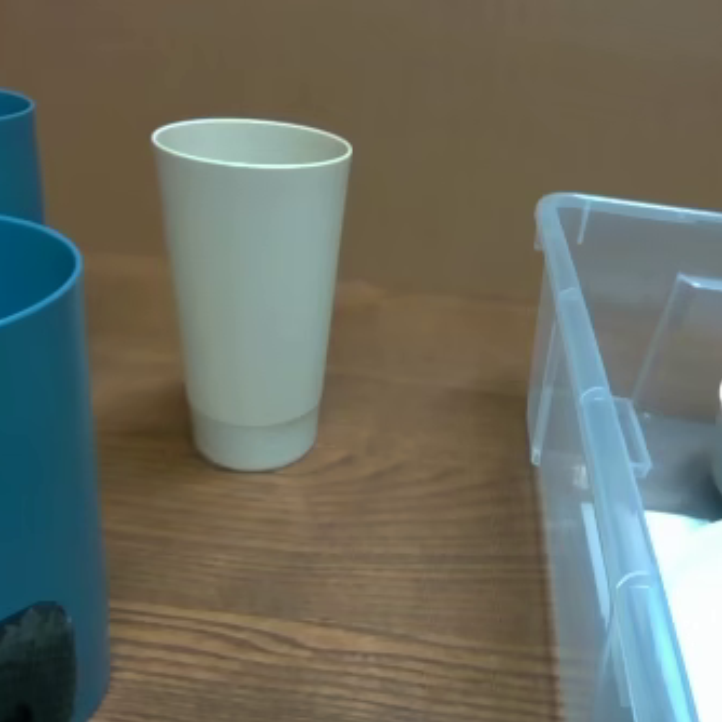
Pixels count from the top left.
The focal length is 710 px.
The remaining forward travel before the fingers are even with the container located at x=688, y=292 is 0.339 meters.
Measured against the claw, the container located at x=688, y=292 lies right.
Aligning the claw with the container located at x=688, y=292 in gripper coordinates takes 0.161 meters to the right and 0.062 meters down.
